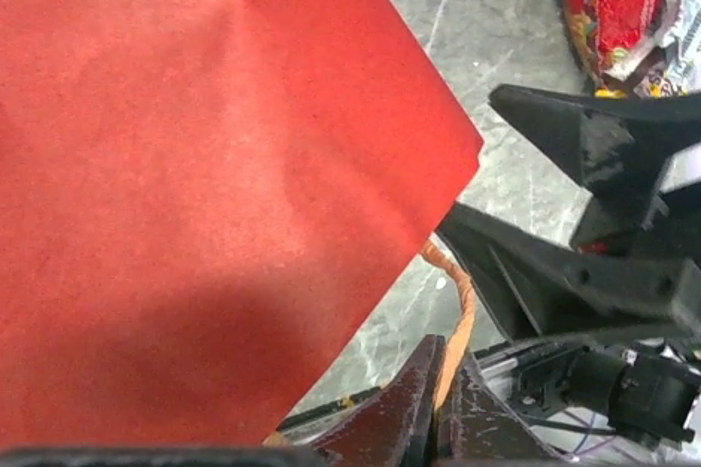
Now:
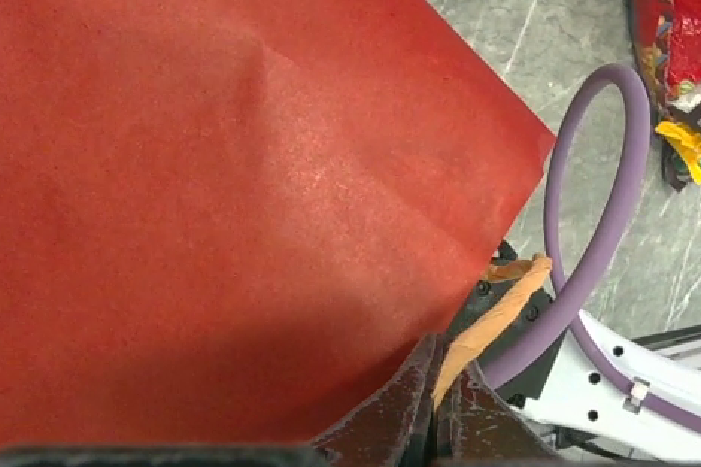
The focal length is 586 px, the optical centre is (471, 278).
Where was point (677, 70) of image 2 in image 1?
[609, 38]
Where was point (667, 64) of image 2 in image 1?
[598, 32]
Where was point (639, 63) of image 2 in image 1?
[569, 31]
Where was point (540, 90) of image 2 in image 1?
[465, 71]
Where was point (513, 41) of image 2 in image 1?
[431, 21]
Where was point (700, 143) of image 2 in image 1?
hidden
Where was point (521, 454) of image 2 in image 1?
on the gripper
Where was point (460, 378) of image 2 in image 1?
on the gripper
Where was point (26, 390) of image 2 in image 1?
out of view
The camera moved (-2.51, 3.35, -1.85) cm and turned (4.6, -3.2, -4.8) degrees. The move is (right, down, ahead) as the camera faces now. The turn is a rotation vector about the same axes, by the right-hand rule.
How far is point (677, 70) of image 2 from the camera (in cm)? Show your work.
In image 1: (609, 38)
Lens distortion: small
Without the rotation = (609, 38) rotated by (-4.6, 3.2, 4.8) degrees = (657, 101)
Shift in y = 101 - 70 = 31 px
Pixels from centre = 101 - 278 = -177 px
Depth = (focal length × move down - pixels from centre × move ahead) / shift = (586 × 3.35 - (-177) × (-1.85)) / 31 = (1963.1 - 327.45) / 31 = 1635.65 / 31 = 52.8 cm
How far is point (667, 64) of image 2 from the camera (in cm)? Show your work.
In image 1: (598, 32)
Lens distortion: small
Without the rotation = (598, 32) rotated by (-4.6, 3.2, 4.8) degrees = (646, 95)
Shift in y = 95 - 64 = 31 px
Pixels from centre = 95 - 278 = -183 px
Depth = (focal length × move down - pixels from centre × move ahead) / shift = (586 × 3.35 - (-183) × (-1.85)) / 31 = (1963.1 - 338.55) / 31 = 1624.55 / 31 = 52.4 cm
